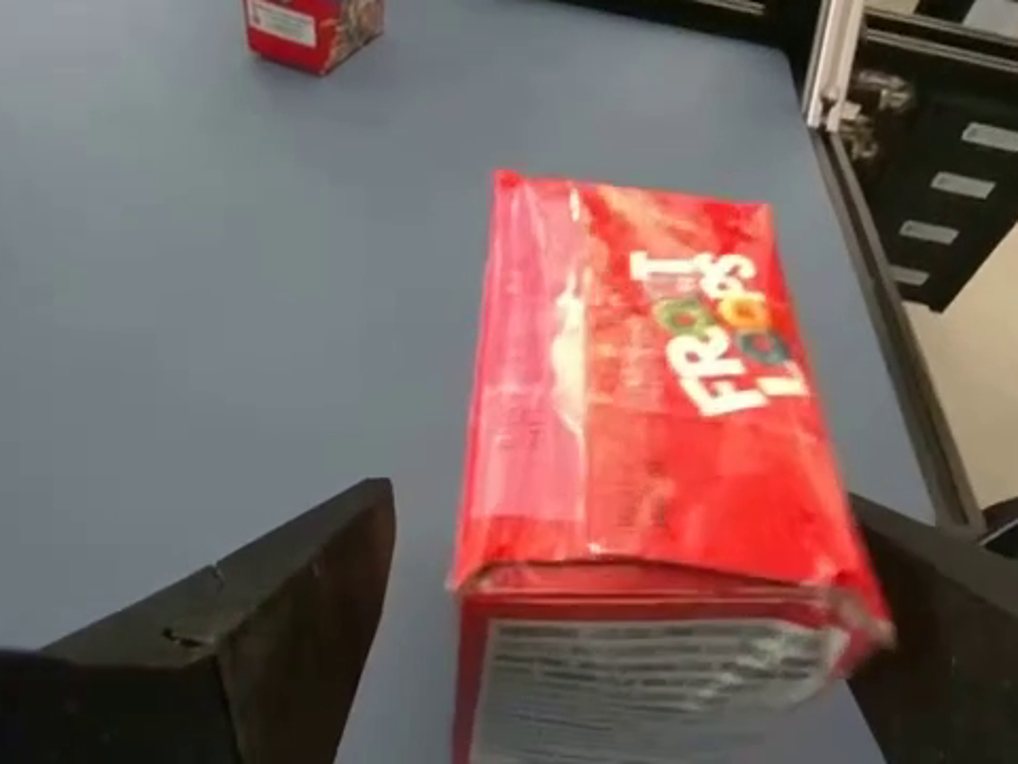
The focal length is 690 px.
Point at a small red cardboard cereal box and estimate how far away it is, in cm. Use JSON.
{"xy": [662, 582], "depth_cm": 6.2}
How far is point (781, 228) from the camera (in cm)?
33.0
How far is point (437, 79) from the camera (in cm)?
37.0
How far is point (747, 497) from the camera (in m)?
0.07
